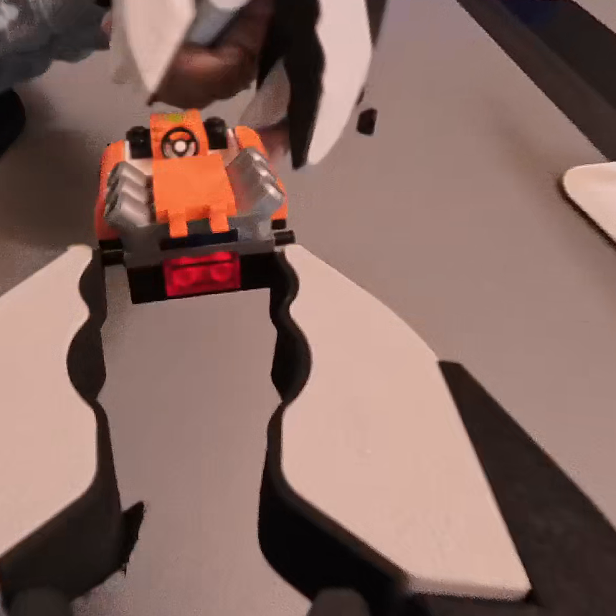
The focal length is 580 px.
The picture puts the spot at (x=70, y=564) at a depth of 67 millimeters.
The spot at (x=515, y=285) lies at a distance from the spot at (x=482, y=150) of about 136 millimeters.
The spot at (x=31, y=432) appears at a camera distance of 74 millimeters.
Of the spot at (x=515, y=285) and the spot at (x=344, y=281), the camera is farther from the spot at (x=515, y=285).
As far as I can tell, the spot at (x=318, y=202) is 379 millimeters from the camera.
The spot at (x=389, y=426) is at a depth of 86 millimeters.
Along the camera's viewing axis, the spot at (x=482, y=150) is 453 millimeters out.
